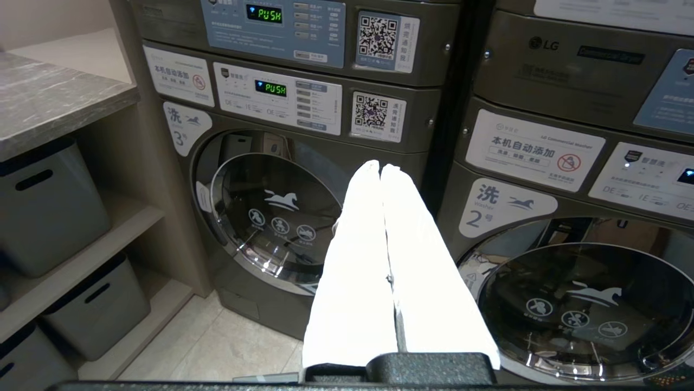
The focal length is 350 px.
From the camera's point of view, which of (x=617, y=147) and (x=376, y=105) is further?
(x=376, y=105)

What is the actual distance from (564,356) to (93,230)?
131.2 cm

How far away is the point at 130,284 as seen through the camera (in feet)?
3.935

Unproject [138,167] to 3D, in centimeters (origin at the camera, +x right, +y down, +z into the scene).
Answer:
(-62.3, -9.2, 106.7)

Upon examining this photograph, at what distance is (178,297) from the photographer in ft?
4.516

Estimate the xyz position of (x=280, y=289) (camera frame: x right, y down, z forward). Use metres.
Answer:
(-0.209, 0.293, 1.137)

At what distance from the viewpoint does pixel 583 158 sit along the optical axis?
56.1cm

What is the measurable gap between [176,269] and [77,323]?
1.183 ft

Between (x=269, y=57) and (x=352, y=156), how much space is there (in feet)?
0.819

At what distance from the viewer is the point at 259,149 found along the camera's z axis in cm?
82.8

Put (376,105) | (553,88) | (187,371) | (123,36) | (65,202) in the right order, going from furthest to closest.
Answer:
(187,371)
(65,202)
(123,36)
(376,105)
(553,88)

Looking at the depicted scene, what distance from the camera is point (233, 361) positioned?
4.011 feet

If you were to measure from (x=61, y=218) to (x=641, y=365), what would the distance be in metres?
1.453

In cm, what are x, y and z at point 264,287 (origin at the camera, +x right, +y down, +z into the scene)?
(-26.7, 29.3, 116.9)

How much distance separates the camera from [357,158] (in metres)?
0.740

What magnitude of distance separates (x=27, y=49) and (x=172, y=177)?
0.585 meters

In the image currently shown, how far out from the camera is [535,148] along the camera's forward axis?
583 mm

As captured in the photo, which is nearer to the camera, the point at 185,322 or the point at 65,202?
the point at 65,202

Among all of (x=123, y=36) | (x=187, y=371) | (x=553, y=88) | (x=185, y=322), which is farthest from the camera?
(x=185, y=322)

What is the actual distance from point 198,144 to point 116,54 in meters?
0.430

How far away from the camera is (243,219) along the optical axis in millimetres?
1030

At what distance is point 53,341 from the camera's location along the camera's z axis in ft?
3.570

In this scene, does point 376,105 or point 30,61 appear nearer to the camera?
point 376,105
